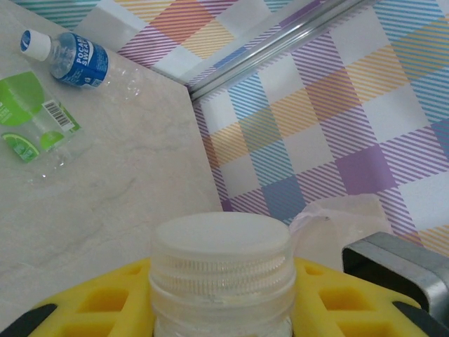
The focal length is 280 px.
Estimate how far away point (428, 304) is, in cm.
10.0
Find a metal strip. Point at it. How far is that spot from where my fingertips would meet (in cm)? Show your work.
Where the fingertips would meet: pixel (222, 273), depth ≈ 9.3 cm
Metal strip: pixel (317, 21), depth ≈ 57.3 cm
Forward = object depth − fingertip depth = 57.3 − 9.3 = 48.0 cm
Right of the fingertips ≈ 20.3 cm
Down from the fingertips ≈ -34.5 cm
Straight-line distance = √(forward² + right² + down²) = √(48.0² + 20.3² + (-34.5)²) = 62.5 cm
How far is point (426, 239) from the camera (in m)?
0.495
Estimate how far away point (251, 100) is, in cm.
67.4
